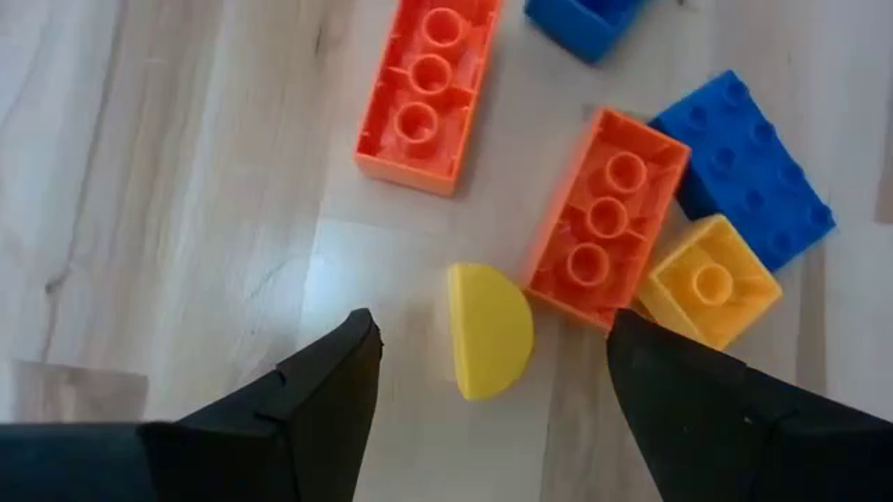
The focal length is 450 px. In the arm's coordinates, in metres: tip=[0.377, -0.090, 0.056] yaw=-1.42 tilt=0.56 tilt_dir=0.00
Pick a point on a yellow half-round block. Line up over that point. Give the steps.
Yellow half-round block: at (487, 331)
Going straight down, the gripper lands at: (482, 335)
Error right in the picture ≈ 0.001 m
Error up in the picture ≈ 0.002 m
Picture right, in the arm's axes = (cos(yaw), sin(yaw)) = (cos(-1.42), sin(-1.42)) = (0.150, -0.989)
Picture up, in the arm's axes = (-sin(yaw), cos(yaw)) = (0.989, 0.150)
Move = error right · picture right + error up · picture up = 0.001 · (0.150, -0.989) + 0.002 · (0.989, 0.150) = (0.002, -0.001) m
New position = tip + move = (0.377, -0.090) + (0.002, -0.001) = (0.379, -0.091) m
Length of the move = √(0.002² + (-0.001)²) = 0.002 m
Lined up before the move (within 0.02 m)? 0.002 < 0.02, so yes
